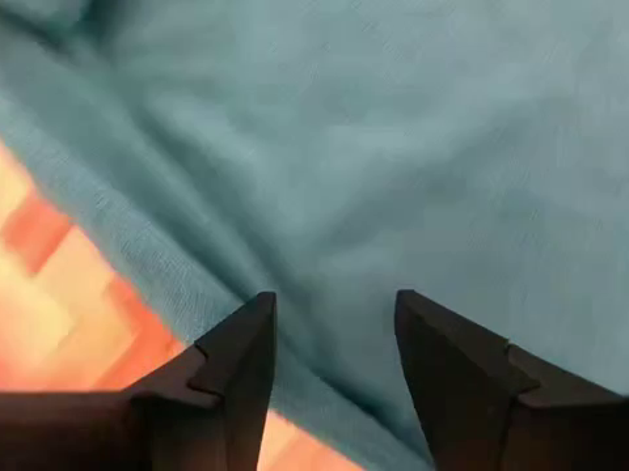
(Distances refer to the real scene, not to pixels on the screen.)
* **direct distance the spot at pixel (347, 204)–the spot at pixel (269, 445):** 9 centimeters
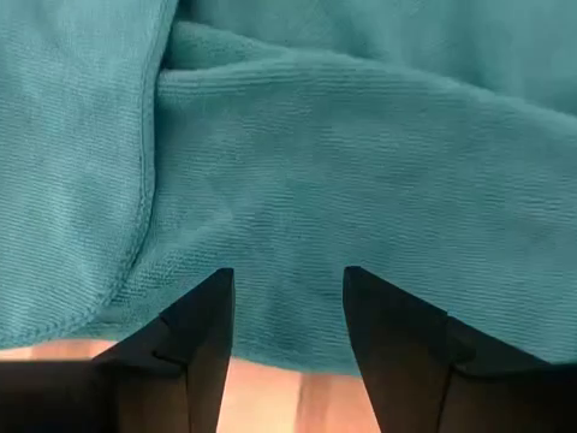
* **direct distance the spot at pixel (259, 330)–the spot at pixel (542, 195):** 9 centimeters
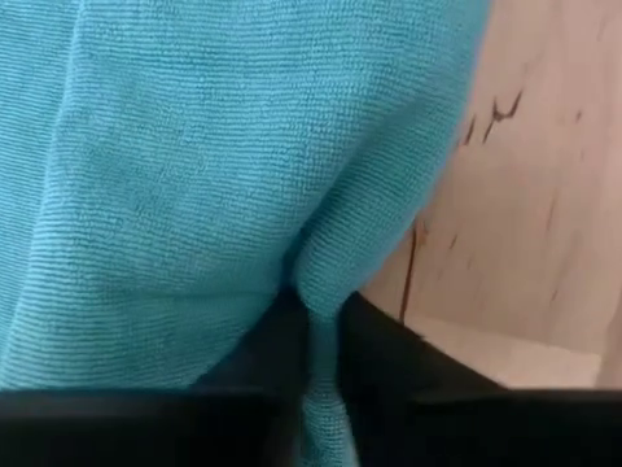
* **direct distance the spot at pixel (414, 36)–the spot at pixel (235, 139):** 4 centimeters
